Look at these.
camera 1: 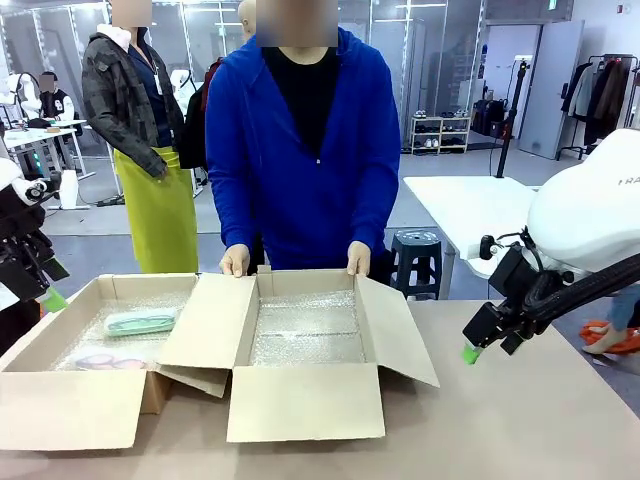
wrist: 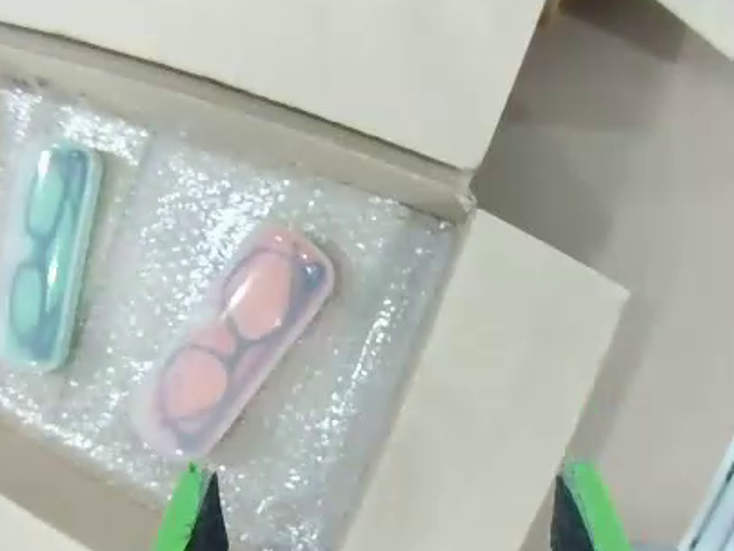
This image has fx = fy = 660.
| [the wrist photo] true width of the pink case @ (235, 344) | 5.5 cm. |
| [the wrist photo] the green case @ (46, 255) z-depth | 43.4 cm. |
